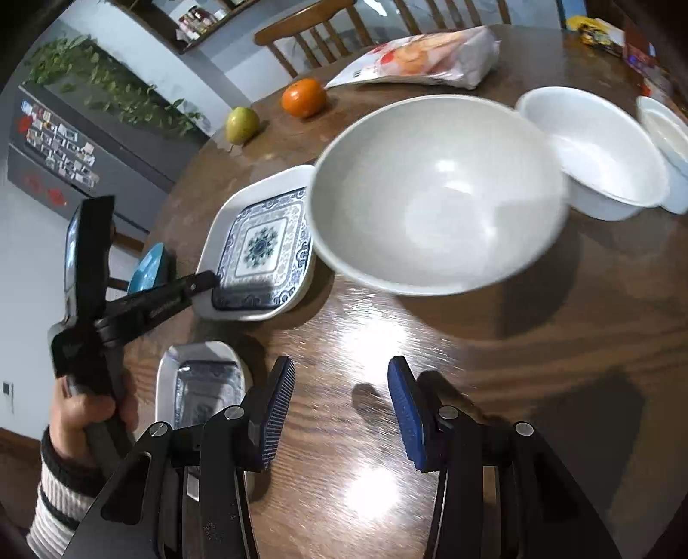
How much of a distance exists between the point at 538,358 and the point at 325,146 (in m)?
0.275

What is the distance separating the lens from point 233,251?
254 mm

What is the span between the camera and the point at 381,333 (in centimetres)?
16.1

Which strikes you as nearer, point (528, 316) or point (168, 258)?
point (528, 316)

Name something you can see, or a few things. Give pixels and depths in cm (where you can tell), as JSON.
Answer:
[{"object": "small glass dish", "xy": [200, 382]}, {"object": "large grey-white bowl", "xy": [438, 198], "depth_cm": 16.5}]

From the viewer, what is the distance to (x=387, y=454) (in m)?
0.132

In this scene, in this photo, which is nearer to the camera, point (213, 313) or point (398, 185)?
point (398, 185)

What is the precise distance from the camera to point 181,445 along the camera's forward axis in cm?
6.3

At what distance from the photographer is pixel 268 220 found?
245 millimetres

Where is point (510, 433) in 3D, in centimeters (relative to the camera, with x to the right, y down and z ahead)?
(5.5, 4.5, 6.5)

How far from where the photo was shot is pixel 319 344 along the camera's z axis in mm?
178

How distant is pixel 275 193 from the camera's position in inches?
10.09

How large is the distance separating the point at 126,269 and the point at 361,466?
73.16 inches

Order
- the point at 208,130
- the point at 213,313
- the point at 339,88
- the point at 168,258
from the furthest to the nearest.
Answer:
1. the point at 208,130
2. the point at 168,258
3. the point at 339,88
4. the point at 213,313

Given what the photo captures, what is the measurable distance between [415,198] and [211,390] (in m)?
0.232

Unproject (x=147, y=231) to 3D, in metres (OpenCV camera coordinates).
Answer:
(-1.129, -0.365, 1.213)

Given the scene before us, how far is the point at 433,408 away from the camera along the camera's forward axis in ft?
0.267

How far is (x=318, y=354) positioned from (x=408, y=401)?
0.099m
